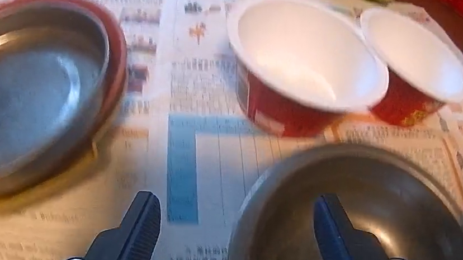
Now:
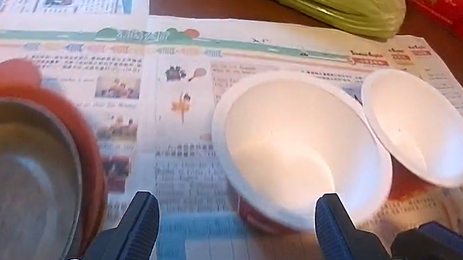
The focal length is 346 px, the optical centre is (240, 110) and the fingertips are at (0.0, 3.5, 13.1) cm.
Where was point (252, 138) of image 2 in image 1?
[261, 49]
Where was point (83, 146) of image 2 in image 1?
[113, 37]
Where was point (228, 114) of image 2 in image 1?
[242, 19]
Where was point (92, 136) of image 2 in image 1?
[121, 35]
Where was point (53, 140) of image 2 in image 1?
[84, 36]
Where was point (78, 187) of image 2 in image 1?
[103, 68]
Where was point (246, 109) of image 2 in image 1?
[257, 22]
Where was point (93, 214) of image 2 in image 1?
[113, 92]
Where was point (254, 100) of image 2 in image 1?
[264, 15]
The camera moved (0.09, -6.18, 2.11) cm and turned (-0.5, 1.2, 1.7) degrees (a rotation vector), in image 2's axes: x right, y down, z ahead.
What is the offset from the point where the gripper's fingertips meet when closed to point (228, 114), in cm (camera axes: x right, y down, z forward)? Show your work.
Same point in image 1: (242, 19)
Lens distortion: small
With the camera's turn undone = (242, 19) rotated by (0.5, -1.2, -1.7) degrees = (232, 16)
Shift in y = 16 - 114 = -98 px
Pixels from centre = 16 - 110 = -94 px
Depth = (focal length * move down - pixels from centre * move ahead) / shift = (346 * (-6.18) - (-94) * 2.11) / (-98) = (-2138.28 - (-198.34)) / (-98) = -1939.94 / (-98) = 19.8 cm
Right of the camera = (x - centre x) * depth / focal length = (228 - 240) * 19.8 / 346 = -0.7 cm
Down from the camera = (y - centre y) * depth / focal length = (114 - 110) * 19.8 / 346 = 0.2 cm
From the fingertips = (right, down, depth) - fingertips = (-0.7, 0.2, 19.8) - (0.0, 3.5, 13.1) = (-0.7, -3.3, 6.7) cm
Is that point where the fingertips would close? no
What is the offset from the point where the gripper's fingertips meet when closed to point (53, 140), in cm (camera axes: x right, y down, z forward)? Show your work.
Same point in image 1: (84, 36)
Lens distortion: too large to triangulate
Depth ≈ 16.8 cm
Right of the camera ≈ -10.2 cm
Down from the camera ≈ 1.6 cm
From the fingertips = (right, down, depth) - fingertips = (-10.2, 1.6, 16.8) - (0.0, 3.5, 13.1) = (-10.2, -1.9, 3.7) cm
Is that point where the fingertips would close? no
